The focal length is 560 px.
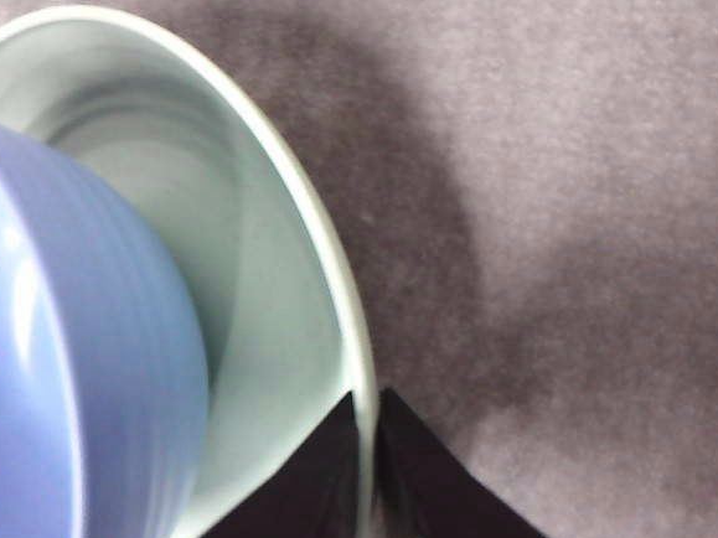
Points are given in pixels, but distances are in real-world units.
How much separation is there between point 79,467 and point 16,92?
124 mm

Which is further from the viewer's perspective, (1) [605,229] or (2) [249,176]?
(2) [249,176]

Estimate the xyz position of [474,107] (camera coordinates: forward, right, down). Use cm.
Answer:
(13.1, 2.7, -3.8)

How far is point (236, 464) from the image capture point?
15.0cm

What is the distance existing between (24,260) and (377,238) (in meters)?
0.110

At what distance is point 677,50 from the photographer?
0.112m

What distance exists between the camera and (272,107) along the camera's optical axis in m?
0.160

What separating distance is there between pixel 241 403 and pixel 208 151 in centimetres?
6.7

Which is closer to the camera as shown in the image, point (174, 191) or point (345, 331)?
point (345, 331)

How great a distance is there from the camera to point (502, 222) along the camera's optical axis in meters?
0.127

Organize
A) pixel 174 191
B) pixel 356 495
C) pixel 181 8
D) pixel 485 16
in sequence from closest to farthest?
1. pixel 356 495
2. pixel 485 16
3. pixel 174 191
4. pixel 181 8

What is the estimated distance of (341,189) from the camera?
14.8cm

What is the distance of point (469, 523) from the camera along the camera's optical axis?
0.072 metres

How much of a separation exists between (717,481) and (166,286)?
4.60 inches

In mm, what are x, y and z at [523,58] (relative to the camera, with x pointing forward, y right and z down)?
(126, 37, -47)

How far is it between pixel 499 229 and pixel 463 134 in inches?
0.97

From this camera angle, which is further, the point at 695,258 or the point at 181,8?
the point at 181,8

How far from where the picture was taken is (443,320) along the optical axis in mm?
133

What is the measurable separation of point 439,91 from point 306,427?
0.291ft

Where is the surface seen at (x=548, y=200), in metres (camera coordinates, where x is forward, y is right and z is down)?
(0.122, 0.042, -0.015)

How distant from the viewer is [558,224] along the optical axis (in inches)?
4.77

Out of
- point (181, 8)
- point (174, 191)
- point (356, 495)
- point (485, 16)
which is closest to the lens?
point (356, 495)

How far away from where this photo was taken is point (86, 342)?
0.316ft
